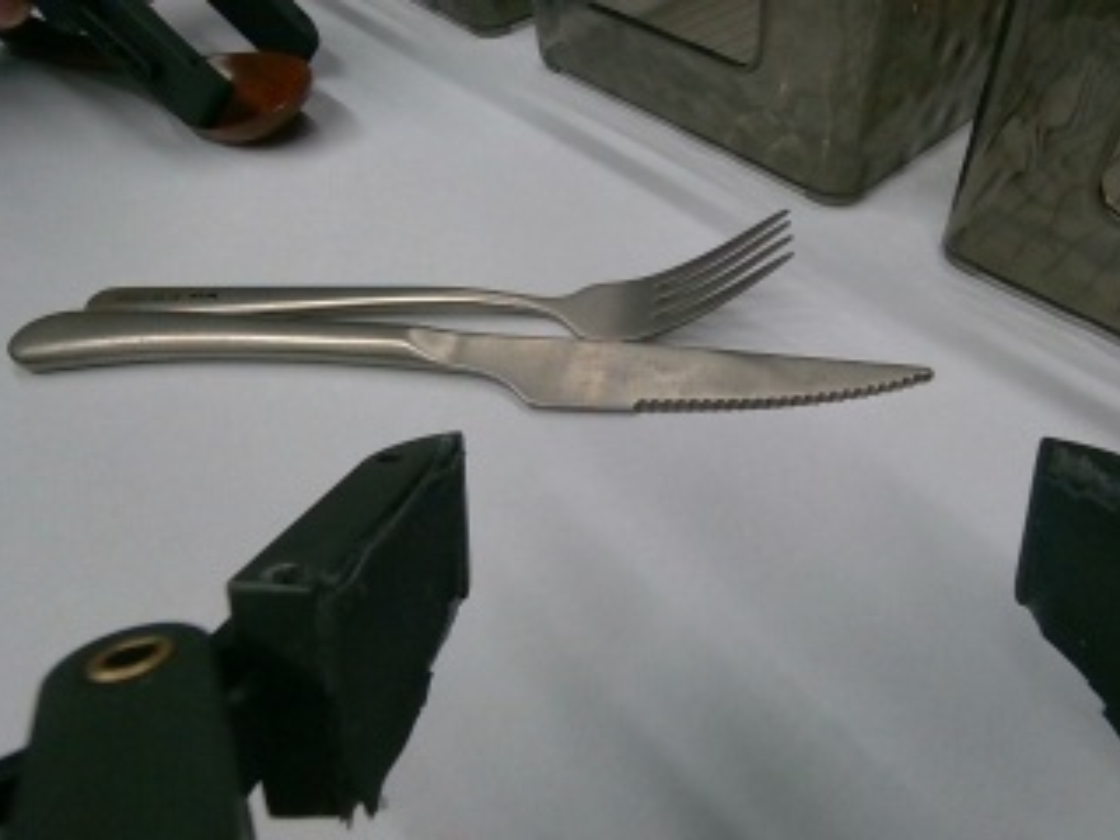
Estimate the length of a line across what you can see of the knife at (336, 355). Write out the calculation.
Real size ≈ 21.3 cm
Endpoints: (23, 332), (861, 396)
Size in pixels = √((861 - 23)² + (396 - 332)²) = 840 px
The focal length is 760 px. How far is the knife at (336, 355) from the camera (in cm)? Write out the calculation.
Distance = focal length × real size / size in pixels = 760 × 21.3 / 840 = 19.3 cm
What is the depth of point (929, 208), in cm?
22.5
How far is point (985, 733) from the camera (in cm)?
12.8
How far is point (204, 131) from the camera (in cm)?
25.8
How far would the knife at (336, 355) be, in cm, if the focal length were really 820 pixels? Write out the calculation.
Distance = focal length × real size / size in pixels = 820 × 21.3 / 840 = 20.8 cm
